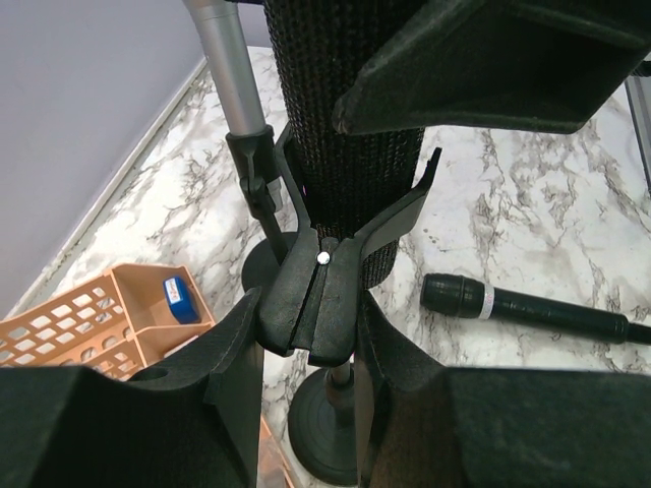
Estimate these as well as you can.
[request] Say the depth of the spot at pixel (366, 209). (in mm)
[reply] The depth is 140 millimetres.
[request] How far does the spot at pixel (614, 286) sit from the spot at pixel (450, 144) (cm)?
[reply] Close to 28.0 centimetres.
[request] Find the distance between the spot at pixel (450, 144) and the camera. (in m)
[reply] Close to 0.584 metres.
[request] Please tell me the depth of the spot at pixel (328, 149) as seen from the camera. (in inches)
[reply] Maybe 4.6 inches.
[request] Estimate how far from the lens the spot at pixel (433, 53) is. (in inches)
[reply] I'd estimate 3.0 inches.
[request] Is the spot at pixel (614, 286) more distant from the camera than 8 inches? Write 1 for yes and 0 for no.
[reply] 1
